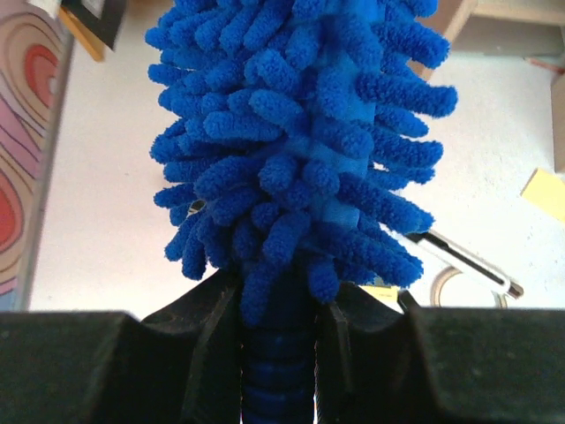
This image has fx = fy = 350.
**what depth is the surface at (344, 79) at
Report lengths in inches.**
3.5 in

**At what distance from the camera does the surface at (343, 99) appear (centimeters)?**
8.9 cm

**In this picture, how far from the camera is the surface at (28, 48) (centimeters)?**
54.0 cm

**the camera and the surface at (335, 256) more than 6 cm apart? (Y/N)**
Y

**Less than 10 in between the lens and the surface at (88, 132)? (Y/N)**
N

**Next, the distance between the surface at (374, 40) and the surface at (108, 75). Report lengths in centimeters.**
57.2 cm

